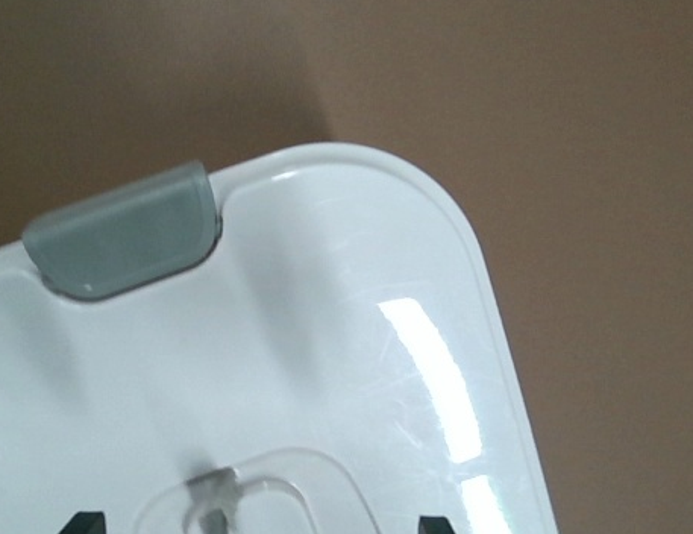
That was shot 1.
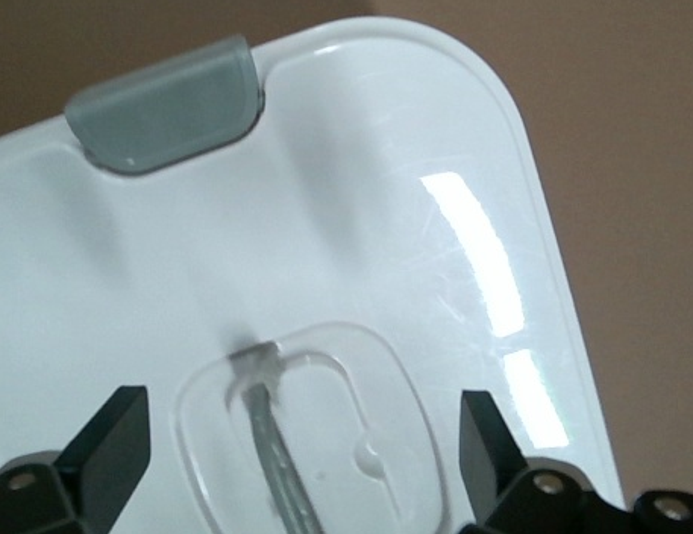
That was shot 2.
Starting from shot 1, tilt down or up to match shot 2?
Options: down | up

down

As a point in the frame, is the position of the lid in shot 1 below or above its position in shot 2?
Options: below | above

below

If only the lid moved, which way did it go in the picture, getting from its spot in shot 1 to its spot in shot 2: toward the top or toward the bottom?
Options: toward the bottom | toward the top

toward the top

